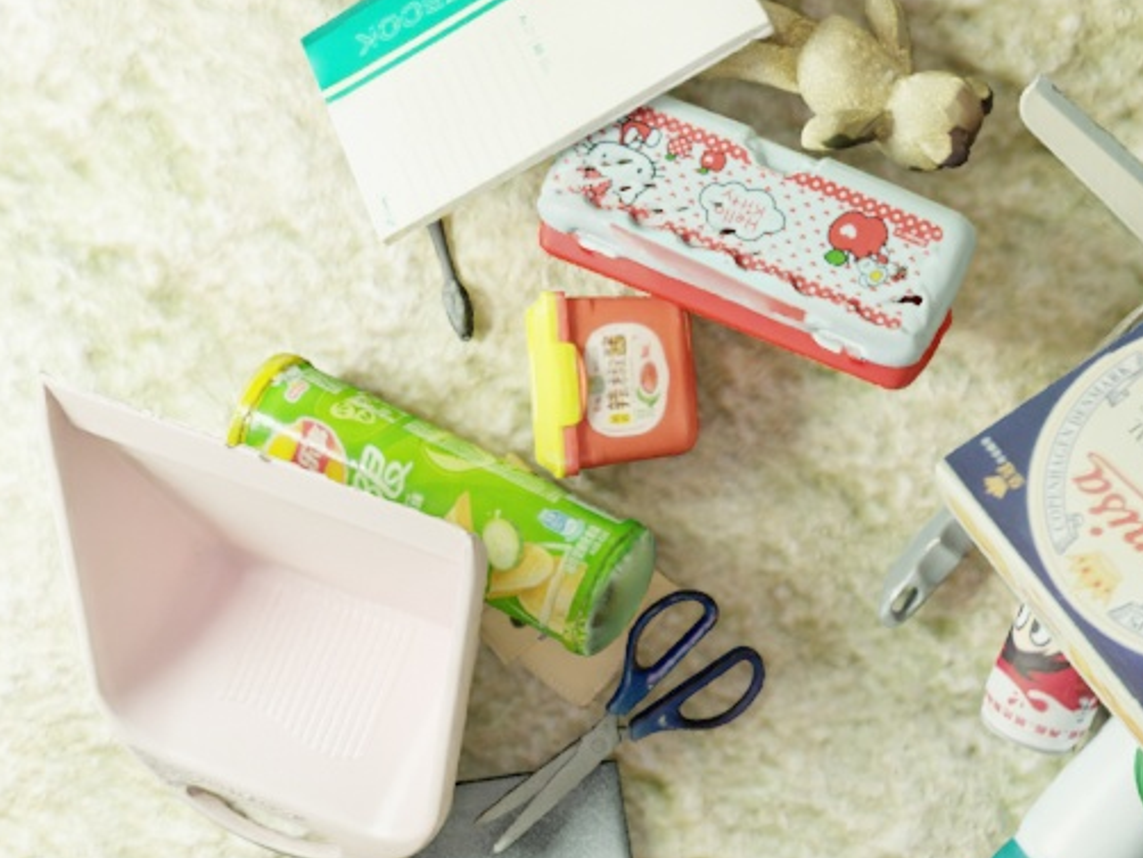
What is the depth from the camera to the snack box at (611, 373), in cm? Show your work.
Opposite edges: (559, 291), (559, 477)
Physical size across the view ~ 9.2 cm
Size in the image = 477 - 291 = 186 px
Focal length ~ 2090 px
Depth = focal length * physical size / size in the image = 2090 * 9.2 / 186 = 103.4 cm
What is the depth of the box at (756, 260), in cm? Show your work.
Opposite edges: (553, 161), (949, 318)
Physical size across the view ~ 20.0 cm
Size in the image = sqrt((949 - 553)**2 + (318 - 161)**2) = 426 px
Depth = focal length * physical size / size in the image = 2090 * 20.0 / 426 = 98.1 cm
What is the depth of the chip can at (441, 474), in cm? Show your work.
Opposite edges: (238, 404), (641, 607)
Physical size across the view ~ 22.3 cm
Size in the image = sqrt((641 - 238)**2 + (607 - 404)**2) = 451 px
Depth = focal length * physical size / size in the image = 2090 * 22.3 / 451 = 103.3 cm
